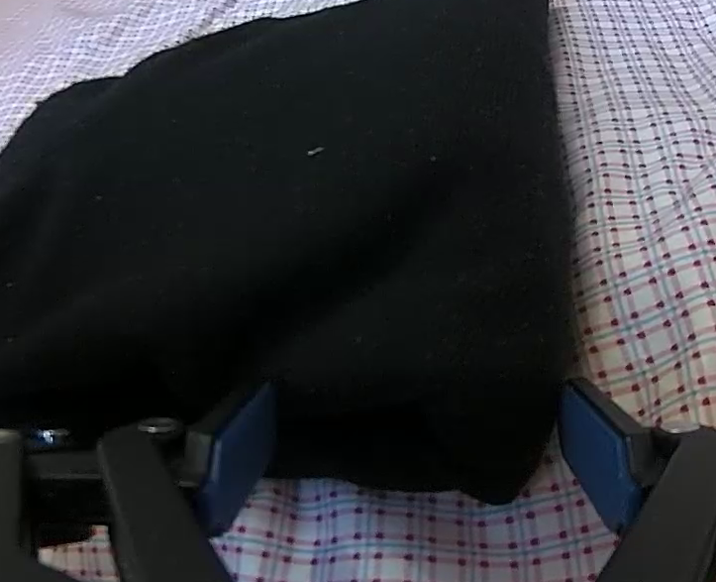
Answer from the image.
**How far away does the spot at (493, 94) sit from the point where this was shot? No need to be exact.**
218mm.

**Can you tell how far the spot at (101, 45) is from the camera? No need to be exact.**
527mm.

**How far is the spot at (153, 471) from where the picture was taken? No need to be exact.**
86mm.

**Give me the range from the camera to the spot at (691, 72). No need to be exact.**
240mm.

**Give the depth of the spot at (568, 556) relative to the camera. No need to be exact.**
151mm.

